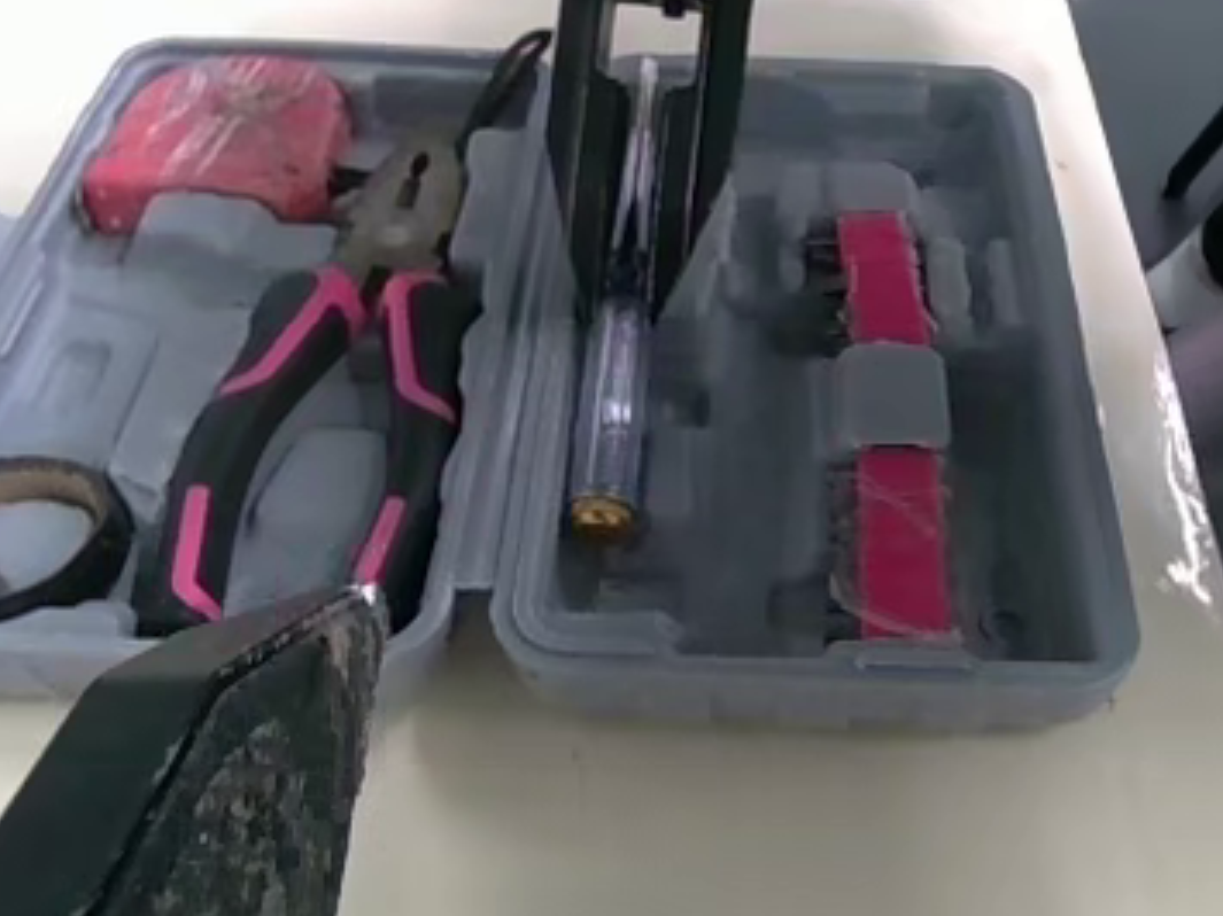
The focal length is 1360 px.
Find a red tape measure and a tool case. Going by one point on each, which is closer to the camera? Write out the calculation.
Red tape measure: pixel (215, 139), depth ≈ 32.6 cm
Tool case: pixel (1042, 352), depth ≈ 29.0 cm
Compare the depths: 29.0 < 32.6
Closer: tool case
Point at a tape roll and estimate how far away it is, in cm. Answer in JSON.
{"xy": [15, 535], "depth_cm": 26.6}
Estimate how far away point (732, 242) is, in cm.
32.5
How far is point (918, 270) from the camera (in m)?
0.31
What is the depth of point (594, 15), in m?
0.27
